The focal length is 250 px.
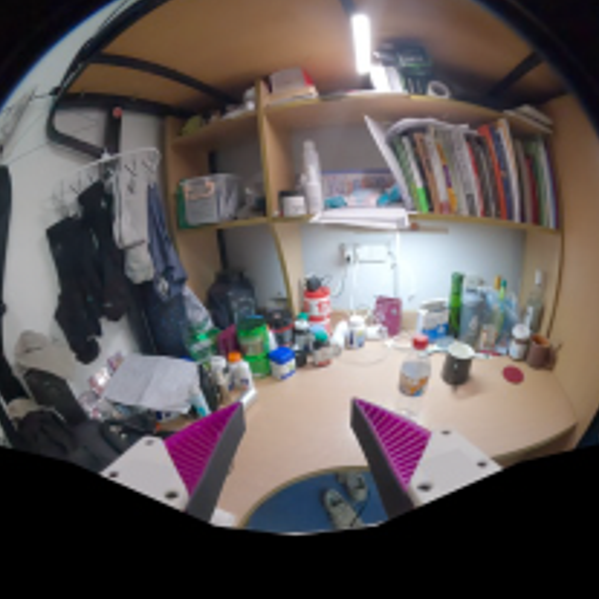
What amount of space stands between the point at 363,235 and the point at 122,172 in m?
0.915

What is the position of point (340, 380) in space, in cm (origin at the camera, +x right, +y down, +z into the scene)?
(12.4, 24.6, 73.7)

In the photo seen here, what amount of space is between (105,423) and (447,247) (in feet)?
4.467

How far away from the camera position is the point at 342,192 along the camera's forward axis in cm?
86.3

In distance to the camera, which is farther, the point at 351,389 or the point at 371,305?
the point at 371,305

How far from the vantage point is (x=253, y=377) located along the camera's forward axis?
0.785 meters

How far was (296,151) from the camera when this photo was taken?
35.42 inches

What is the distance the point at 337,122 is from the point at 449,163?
0.437 metres

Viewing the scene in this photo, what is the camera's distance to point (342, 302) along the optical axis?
114.8 cm

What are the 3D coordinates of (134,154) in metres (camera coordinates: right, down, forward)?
(-0.447, -0.399, 0.487)

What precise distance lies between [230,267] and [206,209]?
0.517m

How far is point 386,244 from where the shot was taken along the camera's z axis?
1.008m

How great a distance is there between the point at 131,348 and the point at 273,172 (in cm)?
74.7

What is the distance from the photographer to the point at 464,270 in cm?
94.3

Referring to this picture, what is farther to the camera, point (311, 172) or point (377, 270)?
point (377, 270)

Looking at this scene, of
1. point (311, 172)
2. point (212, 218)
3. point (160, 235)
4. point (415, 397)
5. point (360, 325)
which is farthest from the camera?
point (360, 325)

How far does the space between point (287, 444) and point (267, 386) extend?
239 mm

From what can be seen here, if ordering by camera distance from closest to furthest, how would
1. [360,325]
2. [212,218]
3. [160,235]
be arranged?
[160,235]
[212,218]
[360,325]

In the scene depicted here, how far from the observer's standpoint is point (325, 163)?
0.890m

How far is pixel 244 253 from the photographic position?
47.24 inches

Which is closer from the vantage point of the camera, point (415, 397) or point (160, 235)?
point (415, 397)

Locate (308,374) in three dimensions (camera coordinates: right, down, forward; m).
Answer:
(0.028, 0.238, 0.778)

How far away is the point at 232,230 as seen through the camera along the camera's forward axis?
1.175 meters
